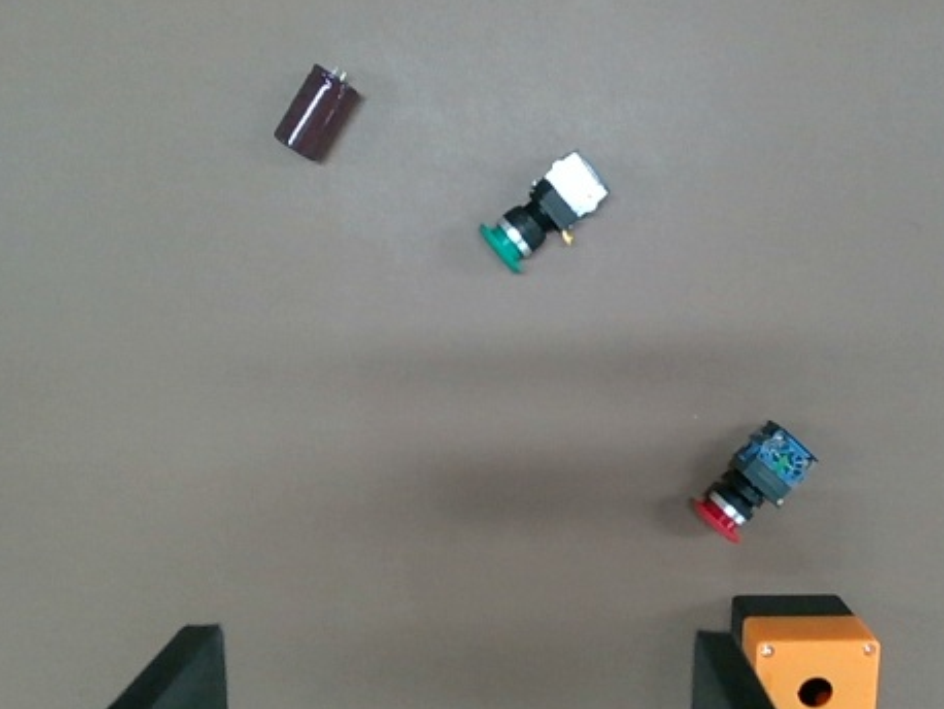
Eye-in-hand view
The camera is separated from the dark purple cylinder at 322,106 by 0.478 metres.
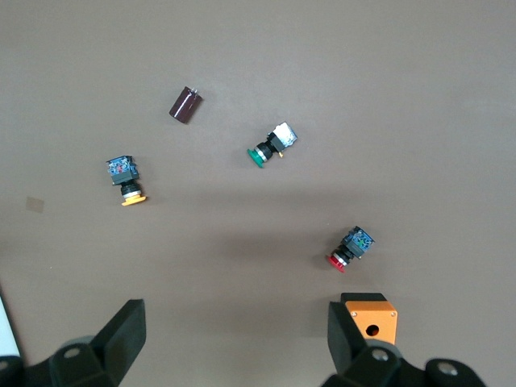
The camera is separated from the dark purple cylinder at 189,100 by 0.485 metres.
